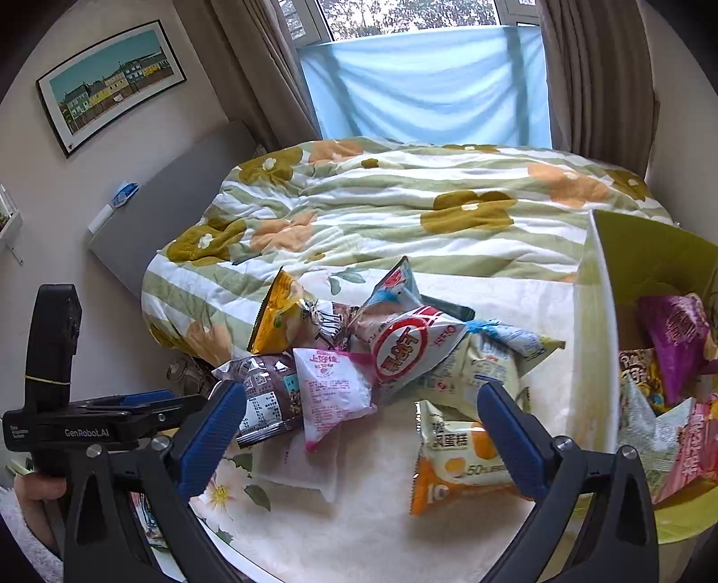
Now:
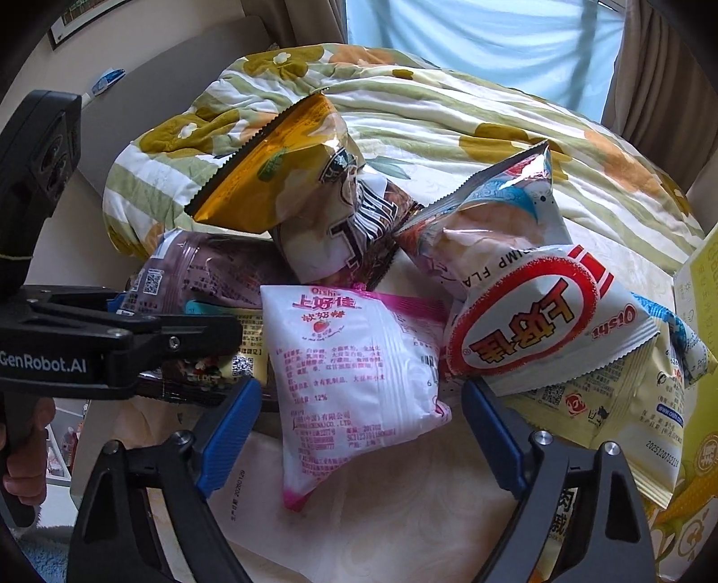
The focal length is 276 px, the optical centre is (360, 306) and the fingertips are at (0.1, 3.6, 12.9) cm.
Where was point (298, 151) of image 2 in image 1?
[286, 310]
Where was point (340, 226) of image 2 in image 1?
[317, 335]
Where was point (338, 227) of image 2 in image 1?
[317, 336]
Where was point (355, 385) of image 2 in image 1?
[339, 395]
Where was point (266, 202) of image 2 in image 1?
[282, 336]
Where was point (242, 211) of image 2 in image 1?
[273, 343]
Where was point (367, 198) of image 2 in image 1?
[325, 317]
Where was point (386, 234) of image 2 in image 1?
[342, 329]
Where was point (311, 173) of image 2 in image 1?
[296, 317]
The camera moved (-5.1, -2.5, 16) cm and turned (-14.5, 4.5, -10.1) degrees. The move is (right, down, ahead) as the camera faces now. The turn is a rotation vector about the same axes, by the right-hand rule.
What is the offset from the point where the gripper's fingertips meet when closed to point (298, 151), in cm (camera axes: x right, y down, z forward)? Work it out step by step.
Match in image 1: (286, 310)
Lens distortion: too large to triangulate
Estimated depth ≈ 11.0 cm
Right of the camera ≈ -2.9 cm
Down from the camera ≈ -7.1 cm
From the fingertips = (right, down, depth) − fingertips = (-2.9, -7.1, 11.0) − (0.1, 3.6, 12.9) = (-3.0, -10.7, -1.9) cm
Between the fingers? no
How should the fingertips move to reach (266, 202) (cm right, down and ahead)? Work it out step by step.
Match in image 1: (282, 336)
Lens distortion: too large to triangulate
Estimated depth ≈ 11.7 cm
Right of the camera ≈ -4.4 cm
Down from the camera ≈ -4.8 cm
From the fingertips = (right, down, depth) − fingertips = (-4.4, -4.8, 11.7) − (0.1, 3.6, 12.9) = (-4.5, -8.4, -1.2) cm
Between the fingers? no
